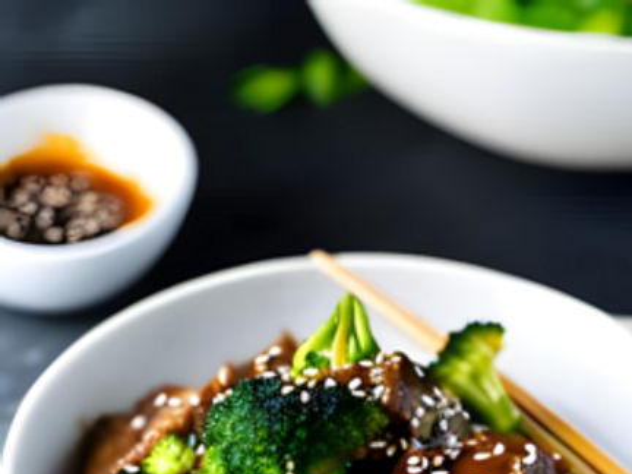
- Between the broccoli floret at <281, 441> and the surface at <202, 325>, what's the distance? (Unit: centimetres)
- roughly 8.3 cm
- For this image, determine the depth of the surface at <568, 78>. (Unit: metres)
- Close to 0.468 m.
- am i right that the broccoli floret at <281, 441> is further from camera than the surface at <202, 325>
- no
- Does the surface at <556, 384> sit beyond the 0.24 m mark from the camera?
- yes
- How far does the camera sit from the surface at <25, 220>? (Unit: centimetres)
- That's 46.3 cm.
